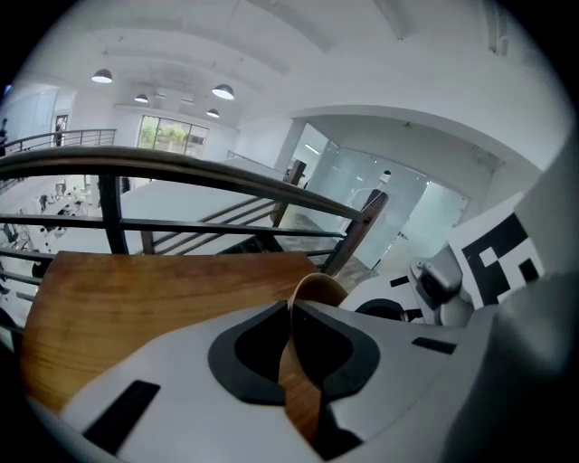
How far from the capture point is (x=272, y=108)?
2.585 meters

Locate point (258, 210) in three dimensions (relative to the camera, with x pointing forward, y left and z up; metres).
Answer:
(2.169, 0.483, 0.363)

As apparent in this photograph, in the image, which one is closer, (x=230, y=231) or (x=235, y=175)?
(x=235, y=175)

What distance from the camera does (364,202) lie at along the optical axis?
9.821 feet

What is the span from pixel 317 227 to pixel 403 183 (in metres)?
2.364

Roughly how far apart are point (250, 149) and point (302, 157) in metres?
1.748

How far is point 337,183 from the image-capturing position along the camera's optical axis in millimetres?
3510

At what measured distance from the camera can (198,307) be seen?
273 mm

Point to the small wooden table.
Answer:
(137, 299)

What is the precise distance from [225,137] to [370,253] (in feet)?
21.916

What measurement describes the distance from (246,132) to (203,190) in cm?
402.7

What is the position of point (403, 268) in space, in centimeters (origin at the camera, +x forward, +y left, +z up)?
(228.4, -238.2, -74.0)

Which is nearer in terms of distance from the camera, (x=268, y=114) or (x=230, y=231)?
(x=230, y=231)

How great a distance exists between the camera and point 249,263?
48.5cm

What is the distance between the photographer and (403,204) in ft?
7.588

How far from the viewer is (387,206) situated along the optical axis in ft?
8.428

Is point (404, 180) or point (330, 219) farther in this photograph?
point (330, 219)

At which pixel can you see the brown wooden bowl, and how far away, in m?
(318, 288), 0.143 m

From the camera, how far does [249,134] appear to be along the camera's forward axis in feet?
13.101
